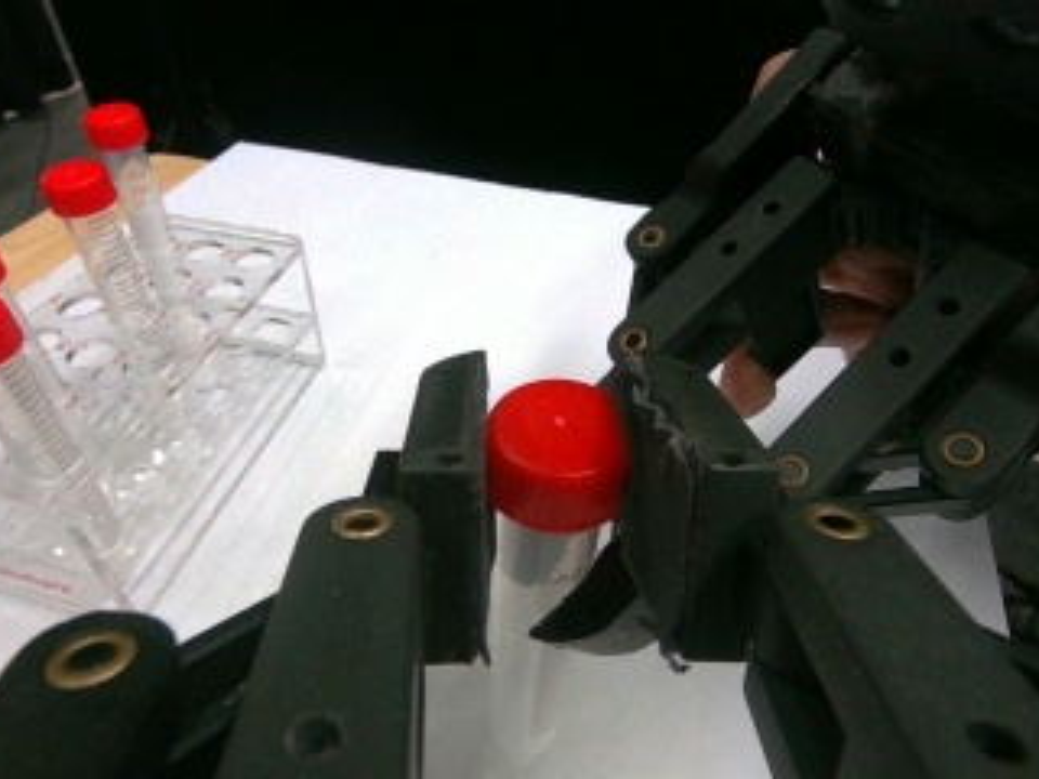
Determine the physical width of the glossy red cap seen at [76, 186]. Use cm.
2.0 centimetres

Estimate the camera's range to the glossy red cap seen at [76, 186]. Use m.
0.228 metres

